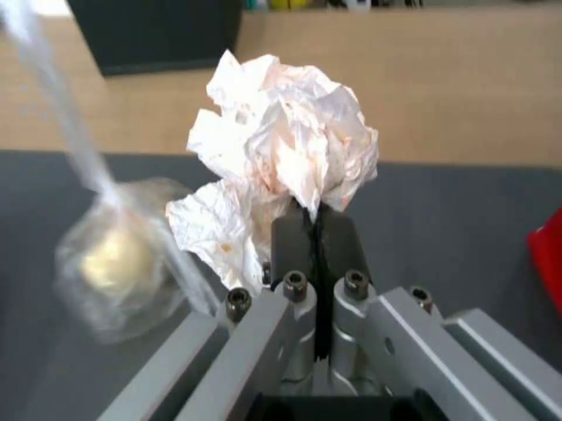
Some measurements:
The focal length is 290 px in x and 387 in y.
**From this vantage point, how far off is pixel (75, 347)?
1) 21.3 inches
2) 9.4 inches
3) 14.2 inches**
2)

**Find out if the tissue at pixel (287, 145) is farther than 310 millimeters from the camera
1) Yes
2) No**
2)

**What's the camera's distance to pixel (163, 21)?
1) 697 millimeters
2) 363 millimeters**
2)

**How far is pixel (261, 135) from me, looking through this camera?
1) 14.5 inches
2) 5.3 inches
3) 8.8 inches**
2)

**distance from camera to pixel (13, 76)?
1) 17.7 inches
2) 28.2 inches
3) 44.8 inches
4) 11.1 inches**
1)

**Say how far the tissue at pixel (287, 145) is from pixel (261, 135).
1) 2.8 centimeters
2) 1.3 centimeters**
2)

